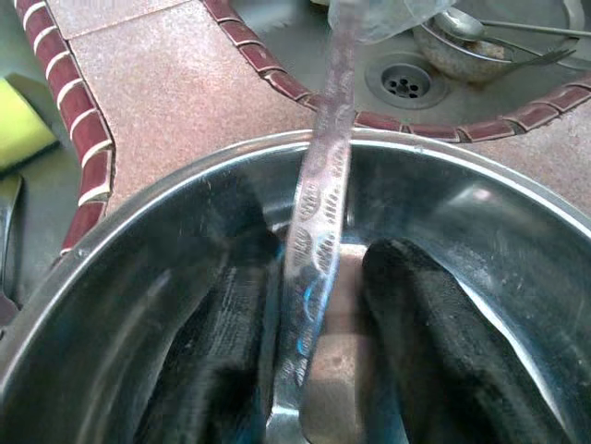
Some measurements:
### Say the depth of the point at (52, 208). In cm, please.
29.9 cm

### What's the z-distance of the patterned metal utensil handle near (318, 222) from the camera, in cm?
9.1 cm

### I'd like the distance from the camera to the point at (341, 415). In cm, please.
9.0 cm

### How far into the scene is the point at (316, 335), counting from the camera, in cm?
8.4 cm

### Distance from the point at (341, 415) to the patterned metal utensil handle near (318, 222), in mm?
48 mm

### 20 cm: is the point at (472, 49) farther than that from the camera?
yep

